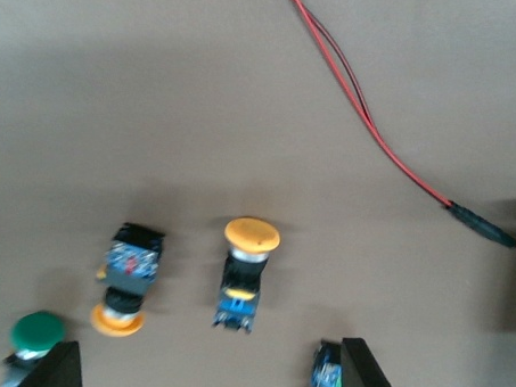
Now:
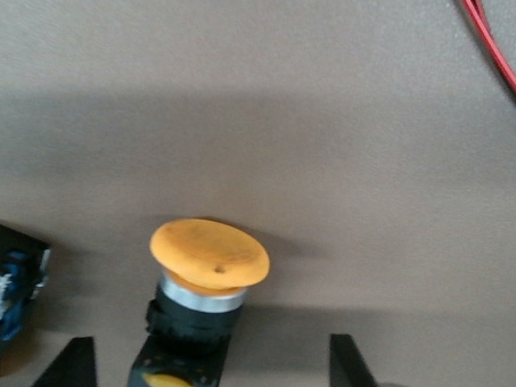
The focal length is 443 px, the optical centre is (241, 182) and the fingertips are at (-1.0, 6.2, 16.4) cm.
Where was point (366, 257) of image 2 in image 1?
[324, 231]
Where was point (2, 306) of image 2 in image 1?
[154, 267]
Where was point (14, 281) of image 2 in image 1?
[158, 254]
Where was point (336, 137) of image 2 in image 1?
[307, 176]
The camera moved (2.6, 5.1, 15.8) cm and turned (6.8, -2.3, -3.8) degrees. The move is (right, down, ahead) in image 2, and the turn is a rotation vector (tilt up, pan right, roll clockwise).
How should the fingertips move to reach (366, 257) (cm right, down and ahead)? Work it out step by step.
Match in image 1: (324, 231)
Lens distortion: small
Corrected for the turn = (324, 231) rotated by (-6.8, 2.3, 3.8) degrees = (339, 292)
Parallax in y = 292 - 257 = 35 px
Pixels from centre = 292 - 182 = 110 px
Depth = (focal length × move down - pixels from centre × move ahead) / parallax = (443 × 5.1 - 110 × 15.8) / 35 = (2259.3 - 1738) / 35 = 521.3 / 35 = 14.9 cm
Right of the camera = (x - centre x) × depth / focal length = (366 - 241) × 14.9 / 443 = 4.2 cm
Down from the camera = (y - centre y) × depth / focal length = (257 - 182) × 14.9 / 443 = 2.5 cm
Offset = (right, down, depth) - fingertips = (4.2, 2.5, 14.9) - (-1.0, 6.2, 16.4) = (5.2, -3.7, -1.5) cm
Would the fingertips close on that exact spot? no
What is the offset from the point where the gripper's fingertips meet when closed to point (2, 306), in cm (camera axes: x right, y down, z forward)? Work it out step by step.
Match in image 1: (154, 267)
Lens distortion: small
Corrected for the turn = (154, 267) rotated by (-6.8, 2.3, 3.8) degrees = (163, 317)
Parallax in x = 163 - 2 = 161 px
Pixels from centre = 163 - 241 = -78 px
Depth = (focal length × move right - pixels from centre × move ahead) / parallax = (443 × 2.6 - (-78) × 15.8) / 161 = (1151.8 - (-1232.4)) / 161 = 2384.2 / 161 = 14.8 cm
Right of the camera = (x - centre x) × depth / focal length = (2 - 241) × 14.8 / 443 = -8.0 cm
Down from the camera = (y - centre y) × depth / focal length = (306 - 182) × 14.8 / 443 = 4.1 cm
Offset = (right, down, depth) - fingertips = (-8.0, 4.1, 14.8) - (-1.0, 6.2, 16.4) = (-7.0, -2.1, -1.6) cm
Would the fingertips close on that exact spot? no
